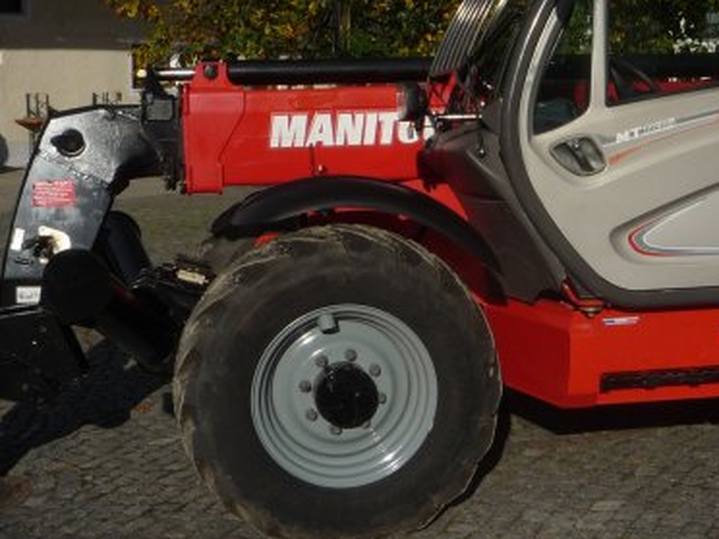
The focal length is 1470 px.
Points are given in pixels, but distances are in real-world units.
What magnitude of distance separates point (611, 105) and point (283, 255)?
1.34 meters

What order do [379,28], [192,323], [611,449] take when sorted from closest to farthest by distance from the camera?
1. [192,323]
2. [611,449]
3. [379,28]

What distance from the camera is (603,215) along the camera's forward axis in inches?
214

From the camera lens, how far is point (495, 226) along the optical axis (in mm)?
5653

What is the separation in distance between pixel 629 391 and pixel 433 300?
92cm

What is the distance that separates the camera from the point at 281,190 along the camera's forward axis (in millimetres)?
5460

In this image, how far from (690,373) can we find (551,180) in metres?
0.97

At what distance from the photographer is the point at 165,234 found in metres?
13.4

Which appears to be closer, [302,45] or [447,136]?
[447,136]

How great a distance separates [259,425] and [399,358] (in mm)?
560

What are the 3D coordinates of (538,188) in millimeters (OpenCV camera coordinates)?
(661, -300, 5404)

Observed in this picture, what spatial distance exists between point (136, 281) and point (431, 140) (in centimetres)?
135

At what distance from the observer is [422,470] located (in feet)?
17.5

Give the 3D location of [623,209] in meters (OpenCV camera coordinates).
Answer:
(0.99, -0.22, 5.44)

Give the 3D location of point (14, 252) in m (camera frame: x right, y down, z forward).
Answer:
(-1.37, -0.07, 6.01)

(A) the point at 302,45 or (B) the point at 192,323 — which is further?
(A) the point at 302,45

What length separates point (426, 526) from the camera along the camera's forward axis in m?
5.47

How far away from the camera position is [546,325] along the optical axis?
18.4 feet

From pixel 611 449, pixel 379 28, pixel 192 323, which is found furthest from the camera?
pixel 379 28

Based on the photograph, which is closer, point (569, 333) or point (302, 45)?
point (569, 333)

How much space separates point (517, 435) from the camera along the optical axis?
6754mm

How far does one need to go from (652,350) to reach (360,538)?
1324 millimetres

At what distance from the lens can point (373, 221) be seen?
591 cm
